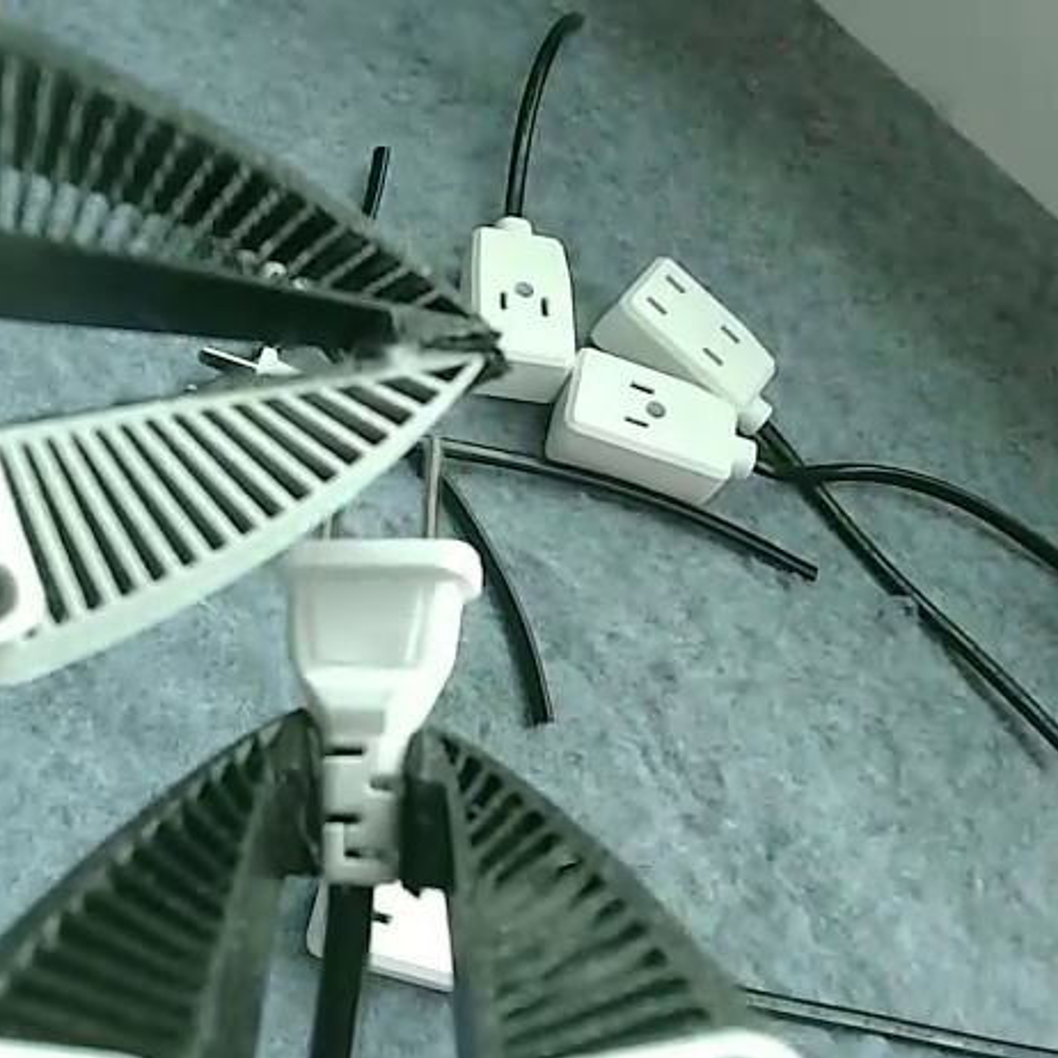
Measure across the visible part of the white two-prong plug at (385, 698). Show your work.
Real size ≈ 3.7 cm
Edge pixels: (382, 542), (390, 881)
Size in the image = √((390 - 382)² + (881 - 542)²) = 339 px
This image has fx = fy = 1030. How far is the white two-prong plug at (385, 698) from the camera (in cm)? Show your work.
Distance from the camera = focal length × real size / size in the image = 1030 × 3.7 / 339 = 11.2 cm
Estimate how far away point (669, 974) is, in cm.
8.1
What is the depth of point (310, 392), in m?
0.110
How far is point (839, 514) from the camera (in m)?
0.304
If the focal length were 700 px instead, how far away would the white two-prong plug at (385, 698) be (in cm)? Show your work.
Distance from the camera = focal length × real size / size in the image = 700 × 3.7 / 339 = 7.6 cm
